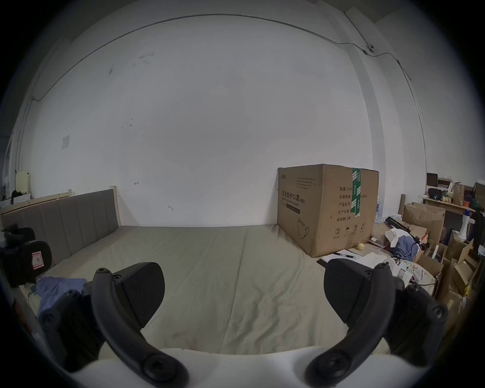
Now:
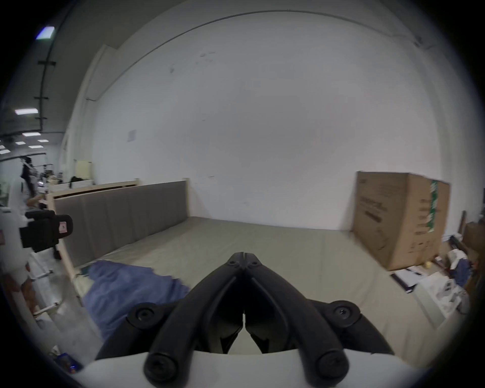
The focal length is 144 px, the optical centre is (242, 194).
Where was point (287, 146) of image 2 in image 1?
[207, 148]
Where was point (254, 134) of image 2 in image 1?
[175, 138]
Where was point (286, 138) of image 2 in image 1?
[206, 141]
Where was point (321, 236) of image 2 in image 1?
[245, 232]
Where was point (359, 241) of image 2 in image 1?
[284, 233]
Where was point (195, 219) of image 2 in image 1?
[124, 228]
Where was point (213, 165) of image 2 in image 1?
[137, 171]
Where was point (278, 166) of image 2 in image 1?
[198, 169]
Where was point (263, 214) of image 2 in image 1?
[188, 217]
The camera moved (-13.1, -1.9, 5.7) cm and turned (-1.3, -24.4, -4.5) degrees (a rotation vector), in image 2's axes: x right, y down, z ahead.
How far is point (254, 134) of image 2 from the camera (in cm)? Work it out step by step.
Same point in image 1: (175, 138)
Lens distortion: too large to triangulate
Depth by eye ≈ 110.9 cm
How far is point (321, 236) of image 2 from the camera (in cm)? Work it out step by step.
Same point in image 1: (245, 232)
Lens distortion: too large to triangulate
Depth by eye ≈ 91.4 cm
